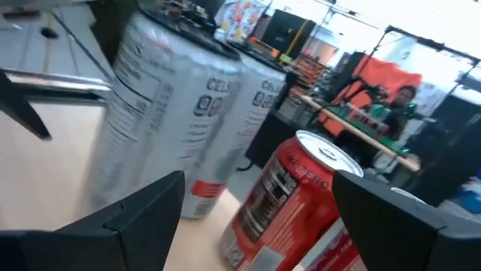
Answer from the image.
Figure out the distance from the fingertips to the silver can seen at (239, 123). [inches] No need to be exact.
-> 3 inches
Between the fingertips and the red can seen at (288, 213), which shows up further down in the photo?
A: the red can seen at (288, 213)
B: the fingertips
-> A
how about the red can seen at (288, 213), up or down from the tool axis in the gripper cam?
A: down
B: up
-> A
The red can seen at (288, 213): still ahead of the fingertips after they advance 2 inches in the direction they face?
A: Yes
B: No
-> B
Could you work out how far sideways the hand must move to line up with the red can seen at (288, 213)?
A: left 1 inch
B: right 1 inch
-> B
